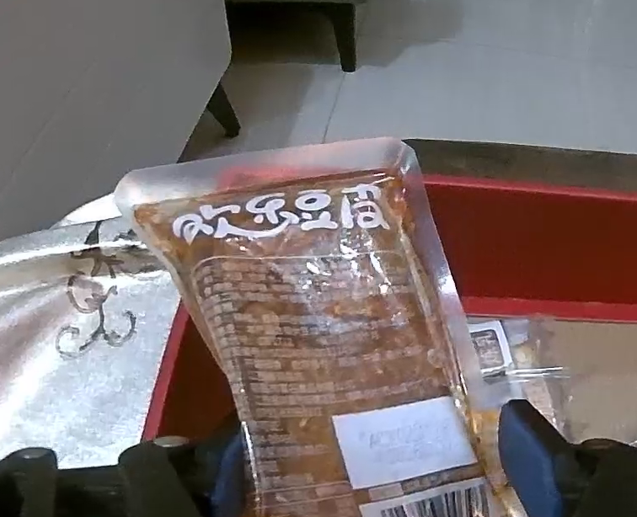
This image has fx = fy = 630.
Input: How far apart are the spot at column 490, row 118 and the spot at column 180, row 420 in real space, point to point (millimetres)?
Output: about 714mm
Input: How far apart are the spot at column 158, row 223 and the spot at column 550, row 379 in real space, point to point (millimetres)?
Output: about 160mm
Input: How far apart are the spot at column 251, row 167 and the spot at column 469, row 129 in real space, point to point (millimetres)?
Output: about 673mm
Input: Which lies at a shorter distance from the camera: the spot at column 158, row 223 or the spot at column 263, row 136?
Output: the spot at column 158, row 223
